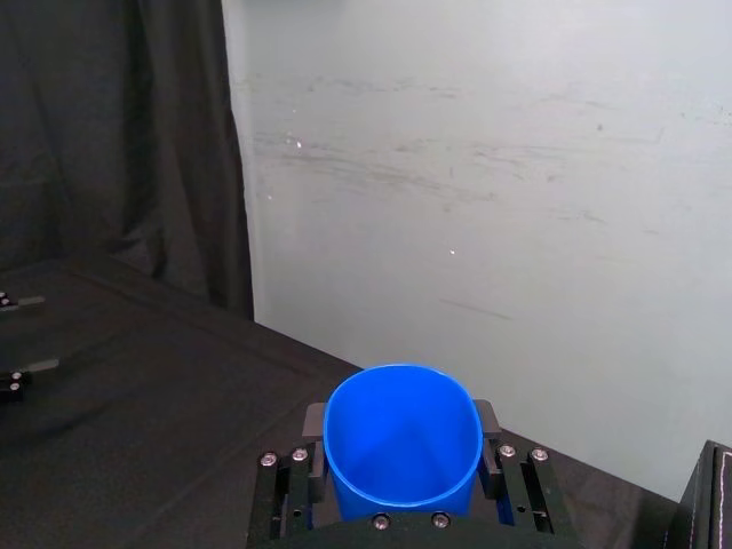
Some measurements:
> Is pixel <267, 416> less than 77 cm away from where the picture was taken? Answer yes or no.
yes
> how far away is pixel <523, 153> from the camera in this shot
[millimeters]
Measured from the camera, pixel <523, 153> is 610 mm away.
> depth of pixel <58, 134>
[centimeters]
Measured from the camera, pixel <58, 134> is 70.8 cm away.
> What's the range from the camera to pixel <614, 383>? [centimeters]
Seen from the camera, pixel <614, 383> lies at a depth of 63.9 cm.
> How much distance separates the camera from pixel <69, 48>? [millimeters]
The estimated depth of pixel <69, 48> from the camera is 682 mm.
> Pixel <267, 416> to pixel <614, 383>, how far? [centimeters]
The distance of pixel <267, 416> from pixel <614, 383> is about 49.4 cm.
